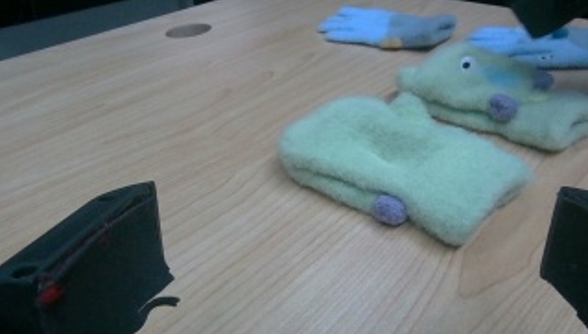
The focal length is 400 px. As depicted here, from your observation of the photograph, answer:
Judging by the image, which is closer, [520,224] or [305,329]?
[305,329]

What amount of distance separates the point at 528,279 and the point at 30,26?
1.682 m

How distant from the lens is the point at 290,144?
20.3 cm

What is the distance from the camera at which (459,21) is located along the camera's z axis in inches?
15.97

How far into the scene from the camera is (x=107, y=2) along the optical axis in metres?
1.559

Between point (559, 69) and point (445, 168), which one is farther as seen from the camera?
point (559, 69)

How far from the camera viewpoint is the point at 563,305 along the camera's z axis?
0.452ft

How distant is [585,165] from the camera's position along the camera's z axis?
0.202 metres

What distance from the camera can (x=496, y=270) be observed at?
15.4 cm

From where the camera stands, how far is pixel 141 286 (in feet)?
0.265

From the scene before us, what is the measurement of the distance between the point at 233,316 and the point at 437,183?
102mm

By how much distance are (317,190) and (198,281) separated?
74 mm

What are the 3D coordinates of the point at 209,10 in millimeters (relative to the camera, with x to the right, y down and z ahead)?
(-106, -196, 519)

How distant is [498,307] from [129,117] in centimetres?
25.9

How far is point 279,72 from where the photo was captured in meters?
0.335

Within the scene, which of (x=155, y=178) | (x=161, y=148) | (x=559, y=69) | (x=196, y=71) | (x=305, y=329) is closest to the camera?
(x=305, y=329)

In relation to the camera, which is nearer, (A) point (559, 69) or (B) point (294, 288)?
(B) point (294, 288)

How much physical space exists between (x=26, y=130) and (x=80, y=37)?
1402 mm

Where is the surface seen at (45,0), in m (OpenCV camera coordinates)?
(-0.894, -0.596, 1.514)

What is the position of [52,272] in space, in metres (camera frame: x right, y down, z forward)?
(-0.037, 0.016, 0.062)

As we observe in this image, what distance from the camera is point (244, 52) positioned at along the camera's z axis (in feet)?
1.249

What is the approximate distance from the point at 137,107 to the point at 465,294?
0.256 meters

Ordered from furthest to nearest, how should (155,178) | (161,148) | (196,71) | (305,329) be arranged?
(196,71) → (161,148) → (155,178) → (305,329)
